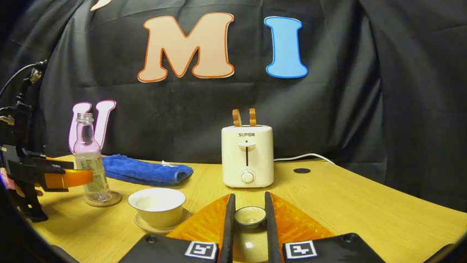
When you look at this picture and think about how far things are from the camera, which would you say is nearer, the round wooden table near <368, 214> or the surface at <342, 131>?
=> The round wooden table near <368, 214>
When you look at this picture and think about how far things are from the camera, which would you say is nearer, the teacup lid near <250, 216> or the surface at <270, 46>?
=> The teacup lid near <250, 216>
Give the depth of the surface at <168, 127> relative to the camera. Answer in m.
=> 0.677 meters
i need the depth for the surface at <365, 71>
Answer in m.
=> 0.547 meters
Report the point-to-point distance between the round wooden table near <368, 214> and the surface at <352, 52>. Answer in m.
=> 0.721 meters
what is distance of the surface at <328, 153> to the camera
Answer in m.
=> 0.654 meters
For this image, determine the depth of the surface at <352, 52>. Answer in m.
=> 0.564 meters
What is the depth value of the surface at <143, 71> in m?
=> 0.589 meters
